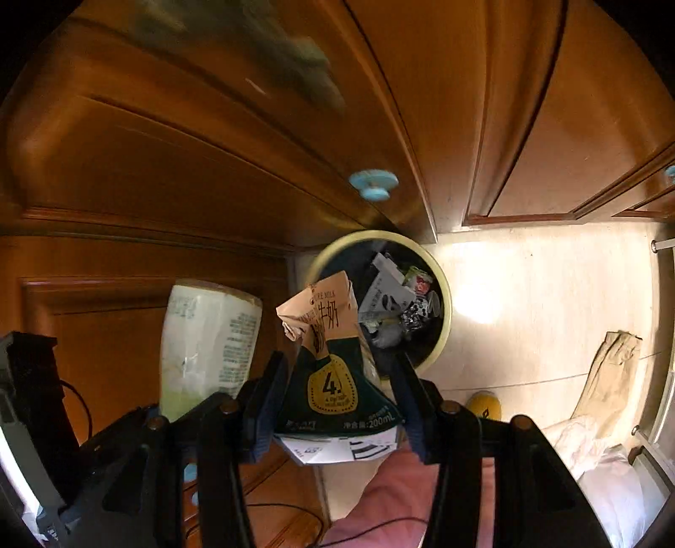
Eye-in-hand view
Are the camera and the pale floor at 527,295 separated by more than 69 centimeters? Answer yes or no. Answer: no
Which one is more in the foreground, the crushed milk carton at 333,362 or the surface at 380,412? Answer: the surface at 380,412
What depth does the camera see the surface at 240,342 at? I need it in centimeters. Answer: 16.2 centimeters
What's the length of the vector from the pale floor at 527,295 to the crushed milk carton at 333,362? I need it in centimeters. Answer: 56.2 centimeters
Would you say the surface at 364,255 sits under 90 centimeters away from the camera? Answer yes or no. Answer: yes
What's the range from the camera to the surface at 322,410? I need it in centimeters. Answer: 9.6 centimeters
